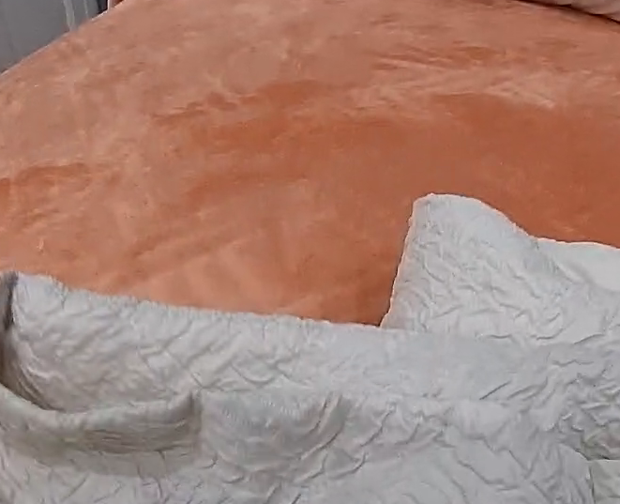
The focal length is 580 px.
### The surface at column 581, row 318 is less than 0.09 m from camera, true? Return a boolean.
false

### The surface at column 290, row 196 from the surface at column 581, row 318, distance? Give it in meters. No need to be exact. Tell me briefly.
Straight line: 0.18 m.

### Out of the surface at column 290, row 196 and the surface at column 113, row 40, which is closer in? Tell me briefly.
The surface at column 290, row 196 is closer to the camera.

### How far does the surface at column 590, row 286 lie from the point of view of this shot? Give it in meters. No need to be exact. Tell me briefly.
That's 0.15 m.

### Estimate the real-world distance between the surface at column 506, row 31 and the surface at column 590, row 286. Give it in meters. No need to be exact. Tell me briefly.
Roughly 0.46 m in a straight line.

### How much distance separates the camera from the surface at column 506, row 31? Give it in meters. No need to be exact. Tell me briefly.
I'd say 0.53 m.

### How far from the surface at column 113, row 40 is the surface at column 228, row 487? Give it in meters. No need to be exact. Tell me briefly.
0.59 m or so.

